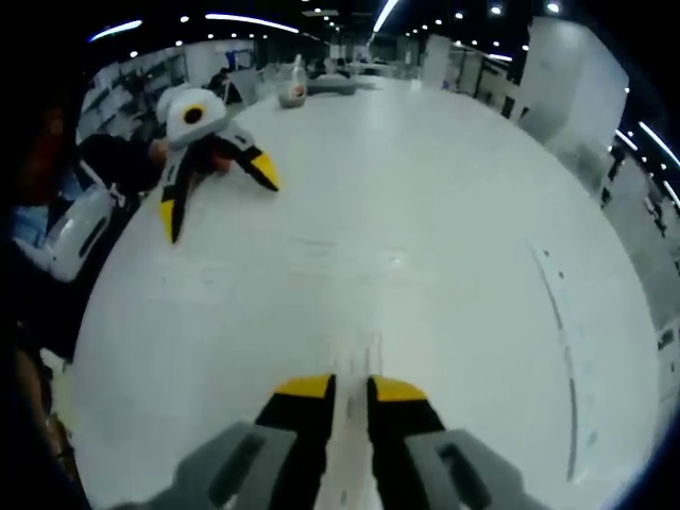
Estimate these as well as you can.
Input: I'm trying to figure out if the point at (x=488, y=182) or the point at (x=420, y=301) is closer to the camera. Which?
Output: the point at (x=420, y=301)
Input: In this picture, how far from the camera is the point at (x=184, y=238)? Roughly is fine. Spell it out.
Output: one hundred eighty-nine millimetres
Input: Less than 400 millimetres between the lens and the point at (x=269, y=202)? Yes or no?
Output: yes
Input: What is the true 3D distance from the point at (x=330, y=171) to the point at (x=269, y=202)? Roughly is fine. Spell it out.
Output: eighty-seven millimetres
Input: Could you estimate how far the point at (x=330, y=171) is from the camera? Roughly is fine. Spell it out.
Output: two hundred fifty-five millimetres
Input: Is the point at (x=243, y=146) more distant from the camera than 100 millimetres? Yes or no?
Output: yes
Input: From this vantage point, how far off is the point at (x=459, y=403)? Roughly is fine. Spell it out.
Output: one hundred nineteen millimetres
